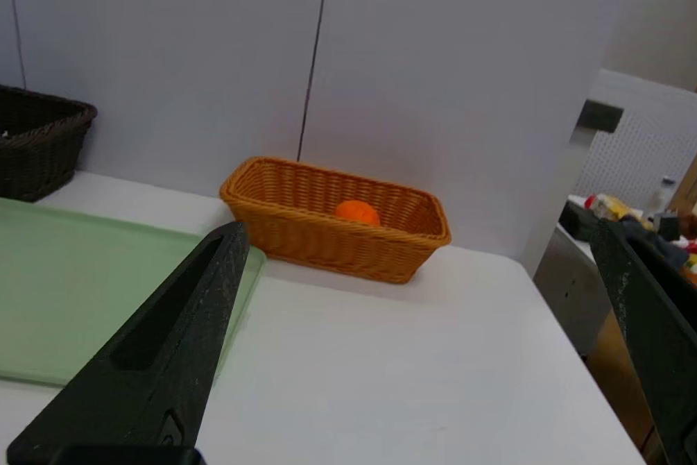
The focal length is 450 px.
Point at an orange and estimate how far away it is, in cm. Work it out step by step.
Pixel: (356, 210)
Edge pixels: (338, 206), (378, 215)
Size in pixels = √((378 − 338)² + (215 − 206)²) = 41 px
Real size ≈ 5.5 cm
Depth = focal length × real size / size in pixels = 450 × 5.5 / 41 = 60.4 cm
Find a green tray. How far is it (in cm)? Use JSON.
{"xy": [47, 273], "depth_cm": 46.4}
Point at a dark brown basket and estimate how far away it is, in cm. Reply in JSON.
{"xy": [16, 164], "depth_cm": 52.8}
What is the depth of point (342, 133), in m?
0.681
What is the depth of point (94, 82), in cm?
64.5
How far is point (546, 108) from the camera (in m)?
0.668
